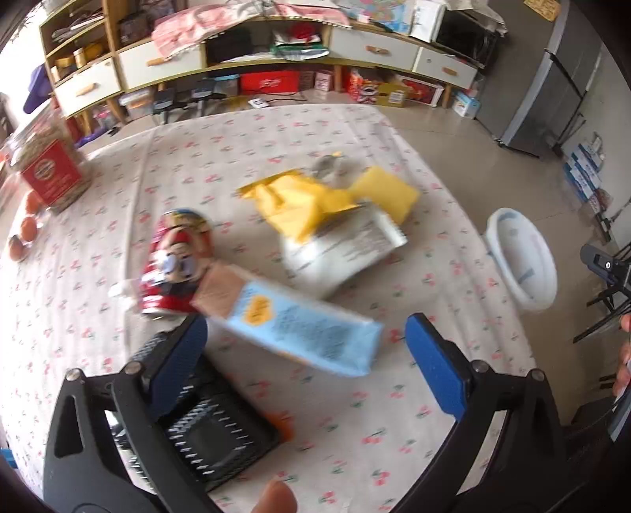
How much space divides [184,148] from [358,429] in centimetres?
37.5

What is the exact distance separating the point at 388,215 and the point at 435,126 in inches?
47.10

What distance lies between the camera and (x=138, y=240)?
8.24 inches

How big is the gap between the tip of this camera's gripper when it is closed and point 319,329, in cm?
2.0

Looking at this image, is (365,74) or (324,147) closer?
(324,147)

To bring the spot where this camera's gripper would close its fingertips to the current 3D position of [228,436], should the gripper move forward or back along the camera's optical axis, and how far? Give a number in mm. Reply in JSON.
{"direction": "back", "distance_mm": 23}

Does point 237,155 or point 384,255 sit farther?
point 237,155

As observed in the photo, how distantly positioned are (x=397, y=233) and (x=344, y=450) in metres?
0.187

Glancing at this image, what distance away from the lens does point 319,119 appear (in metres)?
0.337

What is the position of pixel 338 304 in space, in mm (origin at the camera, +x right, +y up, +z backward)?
(28, -48, -202)

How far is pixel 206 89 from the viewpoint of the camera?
2.665 ft

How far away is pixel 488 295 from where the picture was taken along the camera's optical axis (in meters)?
0.221

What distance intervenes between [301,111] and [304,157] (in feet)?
0.398

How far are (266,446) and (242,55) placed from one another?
1.240m

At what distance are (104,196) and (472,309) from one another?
18.09 inches

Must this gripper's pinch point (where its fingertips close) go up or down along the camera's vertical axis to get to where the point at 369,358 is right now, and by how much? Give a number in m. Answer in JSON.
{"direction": "down", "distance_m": 0.033}

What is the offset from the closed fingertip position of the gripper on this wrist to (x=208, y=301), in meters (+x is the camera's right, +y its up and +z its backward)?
(-0.062, 0.000, -0.015)

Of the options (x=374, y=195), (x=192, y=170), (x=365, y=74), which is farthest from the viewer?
(x=365, y=74)

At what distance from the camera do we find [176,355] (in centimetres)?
7.7

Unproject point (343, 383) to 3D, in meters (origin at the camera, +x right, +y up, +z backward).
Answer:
(0.030, -0.106, -0.169)

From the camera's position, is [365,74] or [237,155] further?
[365,74]

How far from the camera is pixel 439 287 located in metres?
0.215

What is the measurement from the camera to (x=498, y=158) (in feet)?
3.344

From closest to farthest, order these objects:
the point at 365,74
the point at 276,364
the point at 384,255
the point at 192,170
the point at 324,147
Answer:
the point at 276,364
the point at 384,255
the point at 192,170
the point at 324,147
the point at 365,74

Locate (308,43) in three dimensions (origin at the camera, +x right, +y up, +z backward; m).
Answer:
(0.013, 0.912, -0.796)

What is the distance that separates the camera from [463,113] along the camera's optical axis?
3.930 feet

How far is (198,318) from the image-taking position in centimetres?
9.8
